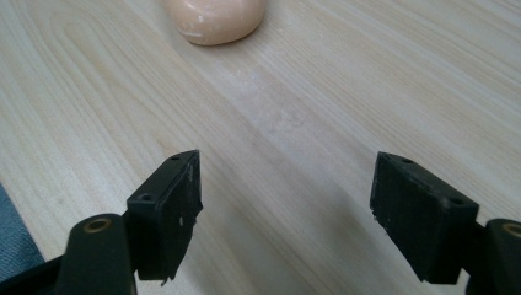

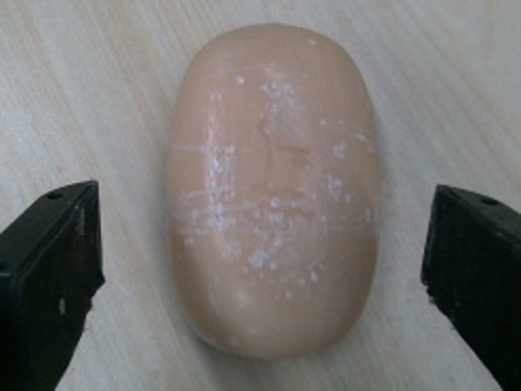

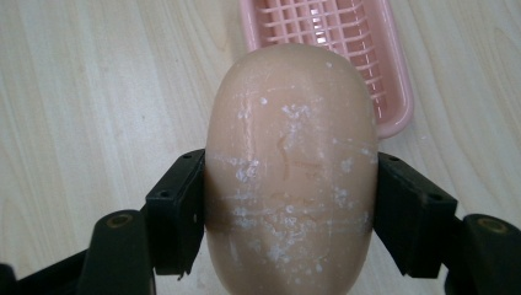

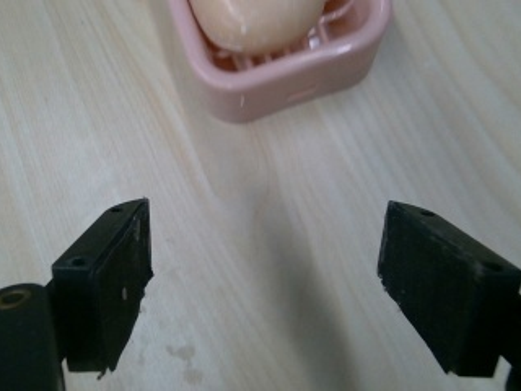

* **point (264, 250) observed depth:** 0.16m
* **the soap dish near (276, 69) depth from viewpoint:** 0.14m
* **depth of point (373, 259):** 0.16m
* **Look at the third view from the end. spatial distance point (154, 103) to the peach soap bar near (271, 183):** 0.05m
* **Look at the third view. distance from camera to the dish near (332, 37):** 0.17m
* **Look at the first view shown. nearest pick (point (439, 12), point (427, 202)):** Point (427, 202)
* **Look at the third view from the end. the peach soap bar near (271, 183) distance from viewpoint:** 0.12m
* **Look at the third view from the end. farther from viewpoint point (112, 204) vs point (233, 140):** Point (112, 204)
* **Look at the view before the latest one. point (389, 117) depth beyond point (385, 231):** 0.07m
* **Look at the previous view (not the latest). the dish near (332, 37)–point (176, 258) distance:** 0.16m
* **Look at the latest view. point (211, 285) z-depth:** 0.16m
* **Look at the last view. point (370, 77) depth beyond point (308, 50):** 0.03m
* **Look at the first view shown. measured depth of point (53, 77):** 0.15m
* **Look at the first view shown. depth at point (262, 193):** 0.12m
